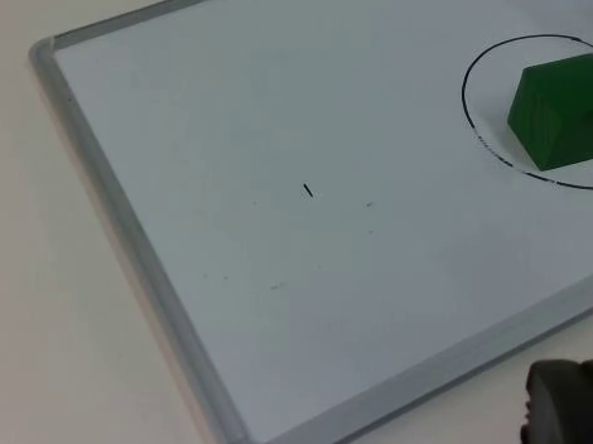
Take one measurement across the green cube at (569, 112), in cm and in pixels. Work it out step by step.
True size ≈ 6.7 cm
Opposite edges: (557, 60), (581, 160)
Size in pixels = √((581 − 557)² + (160 − 60)²) = 103 px
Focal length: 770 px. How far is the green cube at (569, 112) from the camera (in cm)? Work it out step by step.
Distance from the camera = focal length × true size / size in pixels = 770 × 6.7 / 103 = 50.1 cm
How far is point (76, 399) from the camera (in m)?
0.418
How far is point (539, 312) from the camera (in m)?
0.444
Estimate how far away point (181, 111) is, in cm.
56.3
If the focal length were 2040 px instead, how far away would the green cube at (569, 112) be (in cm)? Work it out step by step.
Distance from the camera = focal length × true size / size in pixels = 2040 × 6.7 / 103 = 132.7 cm
